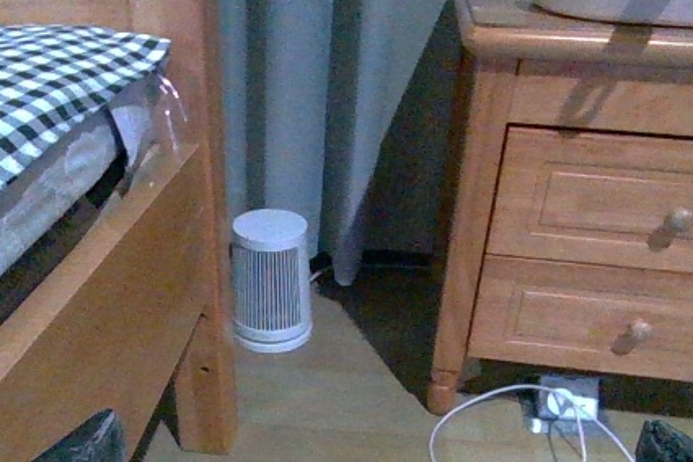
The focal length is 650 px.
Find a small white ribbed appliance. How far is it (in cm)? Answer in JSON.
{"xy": [269, 237], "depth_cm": 93.3}
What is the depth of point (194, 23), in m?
0.535
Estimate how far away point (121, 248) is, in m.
0.432
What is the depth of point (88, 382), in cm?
38.5
